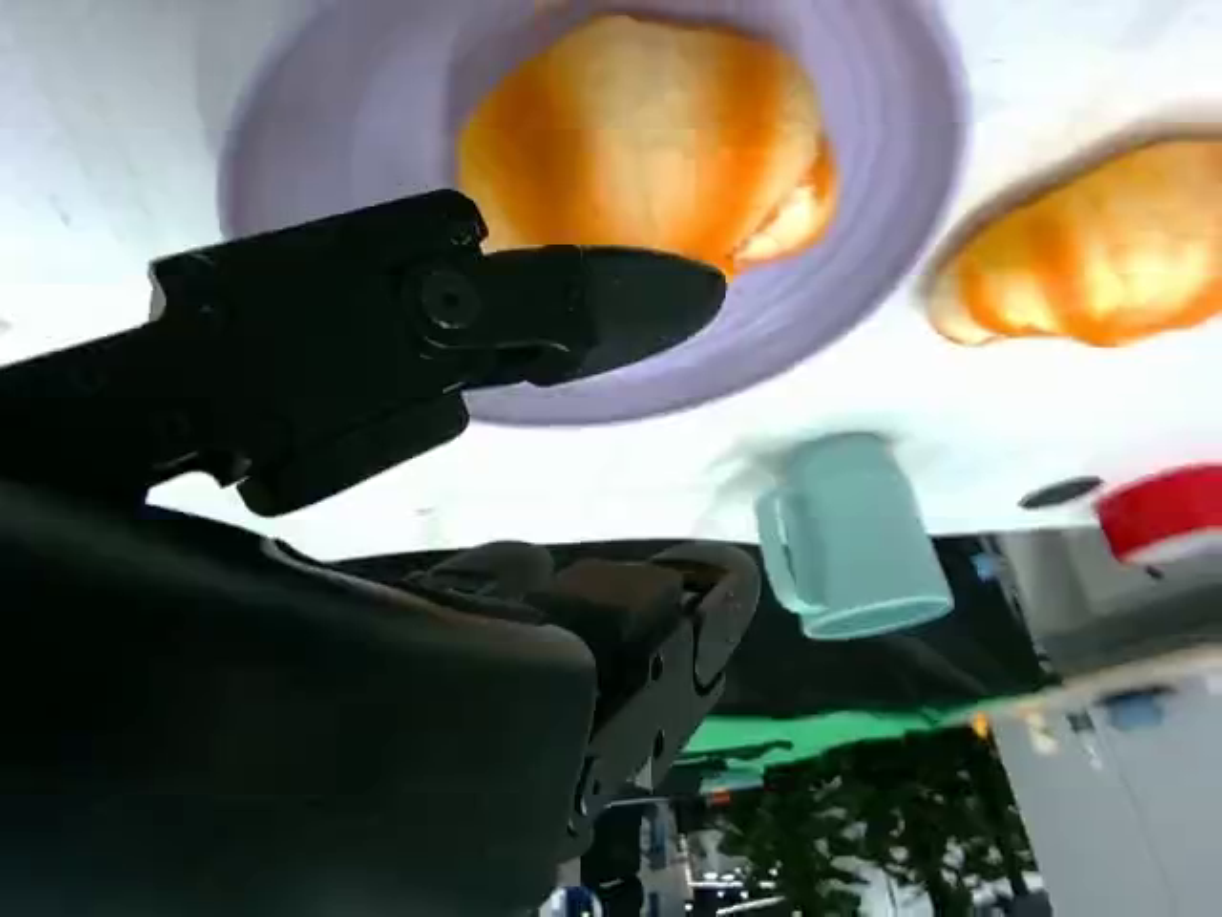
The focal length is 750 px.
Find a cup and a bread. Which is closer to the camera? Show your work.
Cup: at (850, 537), depth ≈ 38.6 cm
Bread: at (650, 134), depth ≈ 16.7 cm
Comparison: 16.7 < 38.6
Closer to the camera: bread
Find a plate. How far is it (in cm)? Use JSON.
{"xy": [898, 230], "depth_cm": 23.0}
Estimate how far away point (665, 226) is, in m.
0.172
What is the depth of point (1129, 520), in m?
0.545
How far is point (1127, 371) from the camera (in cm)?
37.3
